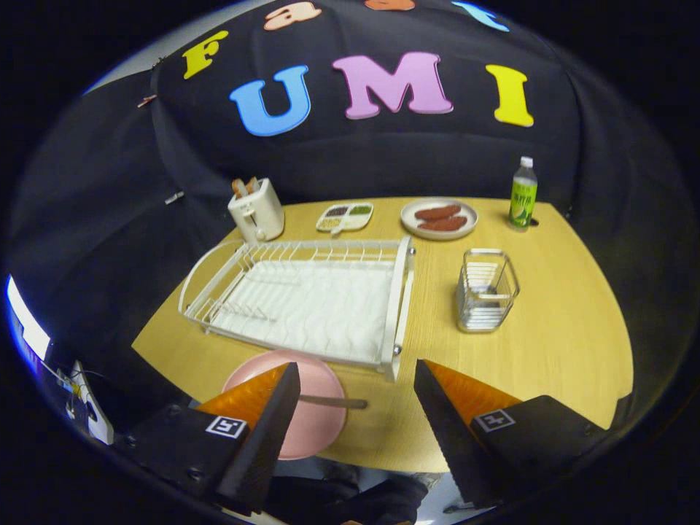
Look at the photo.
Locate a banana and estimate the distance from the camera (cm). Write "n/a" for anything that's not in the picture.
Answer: n/a
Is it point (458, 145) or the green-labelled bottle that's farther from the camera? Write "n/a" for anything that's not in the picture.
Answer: point (458, 145)
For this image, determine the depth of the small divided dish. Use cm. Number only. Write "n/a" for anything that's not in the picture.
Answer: 68.9
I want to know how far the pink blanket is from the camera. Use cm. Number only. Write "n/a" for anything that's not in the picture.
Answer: n/a
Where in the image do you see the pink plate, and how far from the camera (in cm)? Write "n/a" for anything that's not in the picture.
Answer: (315, 423), 24.0 cm
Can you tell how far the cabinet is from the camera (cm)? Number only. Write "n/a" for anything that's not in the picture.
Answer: n/a
